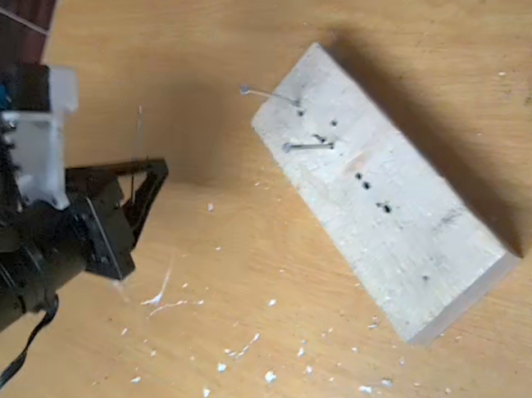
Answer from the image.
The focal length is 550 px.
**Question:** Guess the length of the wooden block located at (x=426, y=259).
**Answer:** 7.8 in

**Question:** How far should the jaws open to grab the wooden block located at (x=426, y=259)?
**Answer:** 3.0 in

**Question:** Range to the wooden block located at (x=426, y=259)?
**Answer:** 13.0 in

